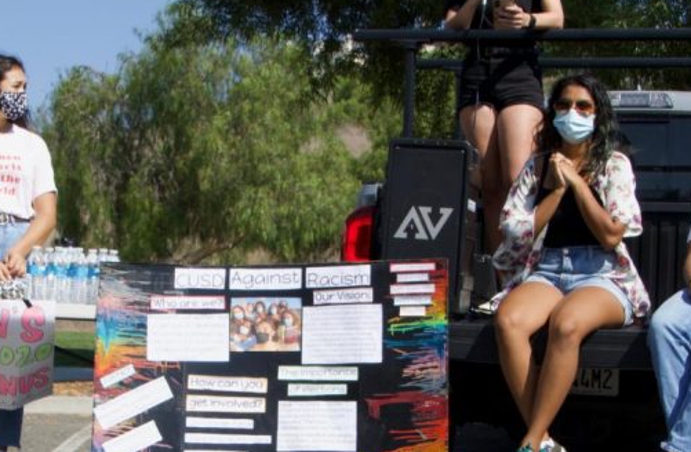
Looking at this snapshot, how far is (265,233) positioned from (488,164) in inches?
1285

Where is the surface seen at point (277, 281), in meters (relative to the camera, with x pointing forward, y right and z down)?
(6.12, -0.27, 0.22)

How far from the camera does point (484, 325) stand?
19.9ft

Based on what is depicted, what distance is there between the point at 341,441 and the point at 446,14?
7.48 ft

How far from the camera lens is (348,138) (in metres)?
53.1

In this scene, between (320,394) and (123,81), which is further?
(123,81)

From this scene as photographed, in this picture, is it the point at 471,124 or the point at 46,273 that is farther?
the point at 46,273

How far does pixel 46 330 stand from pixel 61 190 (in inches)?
1340

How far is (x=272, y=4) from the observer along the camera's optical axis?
1472cm

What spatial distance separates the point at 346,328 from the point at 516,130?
130cm

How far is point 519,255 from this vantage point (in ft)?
20.8

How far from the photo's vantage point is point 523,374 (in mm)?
5887

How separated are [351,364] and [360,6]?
904 cm

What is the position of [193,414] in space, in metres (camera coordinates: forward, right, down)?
(6.01, -0.60, 0.74)

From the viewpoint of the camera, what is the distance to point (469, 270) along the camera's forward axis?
21.3 ft

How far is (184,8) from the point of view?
16.4m

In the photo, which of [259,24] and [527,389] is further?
[259,24]

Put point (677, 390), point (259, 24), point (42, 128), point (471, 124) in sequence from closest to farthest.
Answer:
point (677, 390) < point (471, 124) < point (259, 24) < point (42, 128)

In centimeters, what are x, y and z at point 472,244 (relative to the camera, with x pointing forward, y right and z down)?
(654, 54, 8)

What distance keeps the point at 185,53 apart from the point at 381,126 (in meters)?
5.66

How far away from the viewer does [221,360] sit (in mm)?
6064

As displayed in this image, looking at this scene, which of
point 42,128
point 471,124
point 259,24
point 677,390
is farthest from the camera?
point 42,128

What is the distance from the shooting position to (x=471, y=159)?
257 inches
